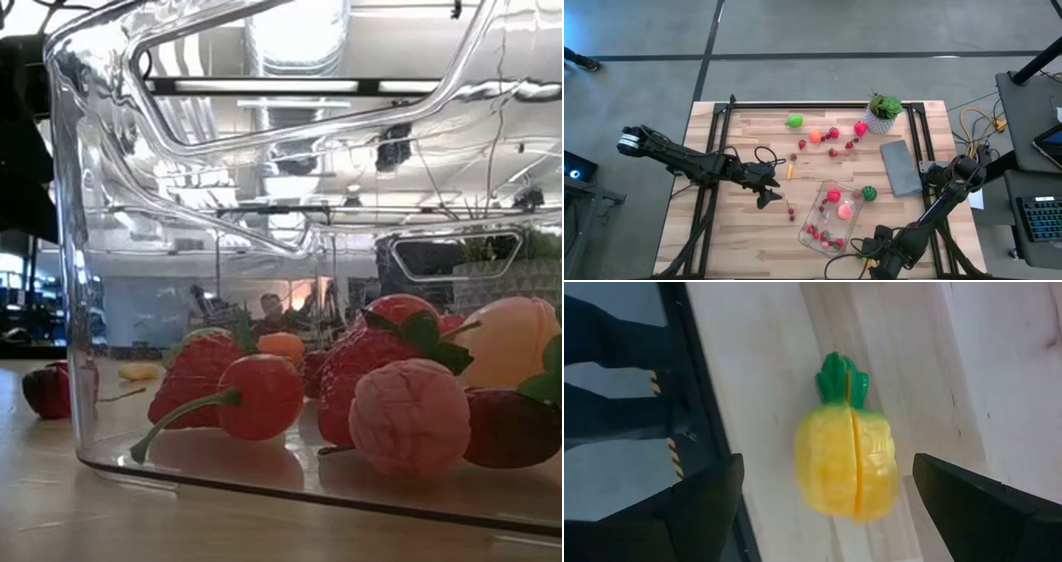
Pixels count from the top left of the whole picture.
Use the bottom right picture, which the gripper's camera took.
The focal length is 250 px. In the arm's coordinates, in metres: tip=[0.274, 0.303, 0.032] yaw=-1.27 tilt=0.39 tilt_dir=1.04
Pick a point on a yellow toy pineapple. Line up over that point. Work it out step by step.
Yellow toy pineapple: pixel (846, 466)
Spot straight below the gripper: (838, 461)
Gap right in the picture ≈ 0.004 m
Gap up in the picture ≈ -0.002 m
Picture right, in the arm's axes = (cos(yaw), sin(yaw)) = (cos(-1.27), sin(-1.27)) = (0.296, -0.955)
Picture up, in the arm's axes = (-sin(yaw), cos(yaw)) = (0.955, 0.296)
Move = gap right · picture right + gap up · picture up = 0.004 · (0.296, -0.955) + (-0.002) · (0.955, 0.296) = (-0.001, -0.004) m
Target = tip + move = (0.274, 0.303) + (-0.001, -0.004) = (0.273, 0.299) m
Distance to move = √((-0.001)² + (-0.004)²) = 0.004 m
Already lined up (within 0.02 m)? 0.004 < 0.02, so yes
